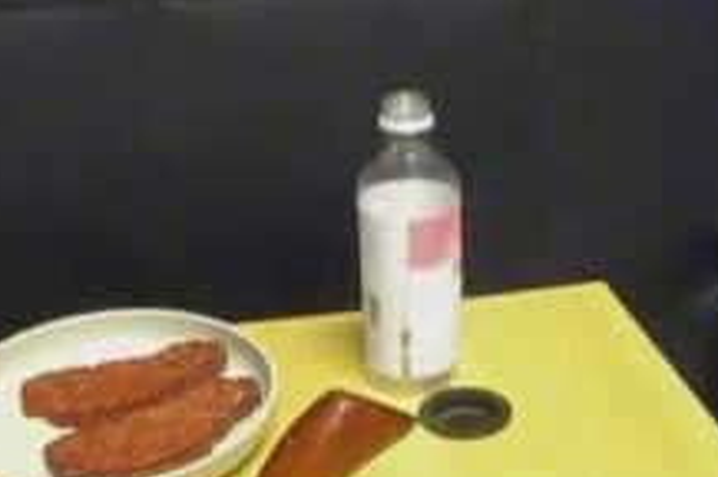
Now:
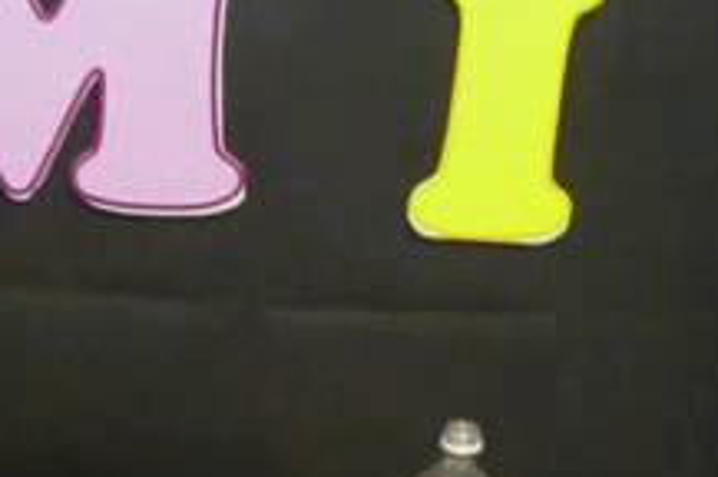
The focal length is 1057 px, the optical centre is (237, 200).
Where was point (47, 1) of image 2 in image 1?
out of view
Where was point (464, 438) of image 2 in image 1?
[409, 113]
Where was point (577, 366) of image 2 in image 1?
[559, 42]
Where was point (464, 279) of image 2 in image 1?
out of view
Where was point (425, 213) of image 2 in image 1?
out of view
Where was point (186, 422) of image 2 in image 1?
[93, 164]
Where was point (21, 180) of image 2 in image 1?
out of view
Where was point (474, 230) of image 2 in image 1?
out of view
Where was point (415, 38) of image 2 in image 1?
out of view
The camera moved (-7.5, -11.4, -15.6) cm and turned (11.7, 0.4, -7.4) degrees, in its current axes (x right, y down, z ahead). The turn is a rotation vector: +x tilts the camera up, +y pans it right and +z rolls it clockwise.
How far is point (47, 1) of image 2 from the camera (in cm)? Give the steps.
Match in image 1: out of view, so can't triangulate
Depth ~ 88.6 cm
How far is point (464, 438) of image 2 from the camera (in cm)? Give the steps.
Match in image 1: (409, 113)
Lens distortion: too large to triangulate
Depth ~ 72.7 cm
